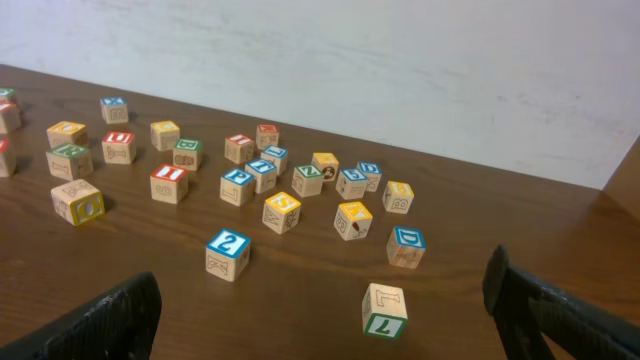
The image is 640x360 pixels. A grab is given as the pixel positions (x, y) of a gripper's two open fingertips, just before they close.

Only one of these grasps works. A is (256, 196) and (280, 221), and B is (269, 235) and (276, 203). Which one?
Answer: B

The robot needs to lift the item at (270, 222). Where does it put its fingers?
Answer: [[261, 208], [297, 234]]

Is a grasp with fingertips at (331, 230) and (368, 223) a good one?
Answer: Yes

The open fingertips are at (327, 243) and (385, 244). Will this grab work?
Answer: No

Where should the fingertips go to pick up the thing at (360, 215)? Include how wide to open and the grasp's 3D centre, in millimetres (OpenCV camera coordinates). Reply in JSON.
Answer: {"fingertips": [[320, 221], [373, 221]], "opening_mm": 68, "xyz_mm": [36, 51, 388]}

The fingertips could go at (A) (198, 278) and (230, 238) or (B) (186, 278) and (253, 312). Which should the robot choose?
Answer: A

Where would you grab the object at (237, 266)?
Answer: [[204, 250], [253, 272]]

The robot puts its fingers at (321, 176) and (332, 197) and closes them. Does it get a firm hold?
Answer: No

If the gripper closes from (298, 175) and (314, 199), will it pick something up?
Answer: Yes

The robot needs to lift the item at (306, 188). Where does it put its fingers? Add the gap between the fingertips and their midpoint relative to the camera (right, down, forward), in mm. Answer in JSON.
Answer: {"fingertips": [[284, 182], [328, 191]], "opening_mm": 60, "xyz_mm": [-14, 11, 433]}

